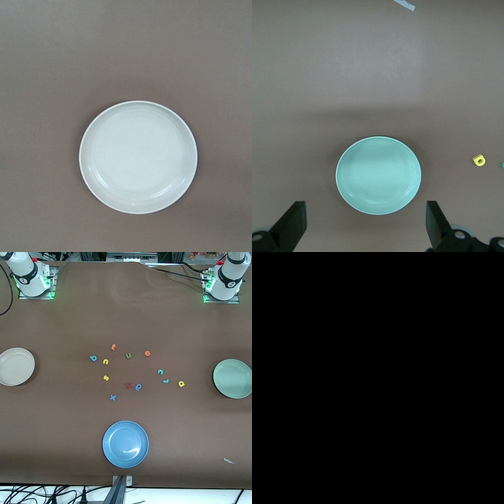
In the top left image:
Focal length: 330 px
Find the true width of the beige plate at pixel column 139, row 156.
20.2 cm
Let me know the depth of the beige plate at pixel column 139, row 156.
56.3 cm
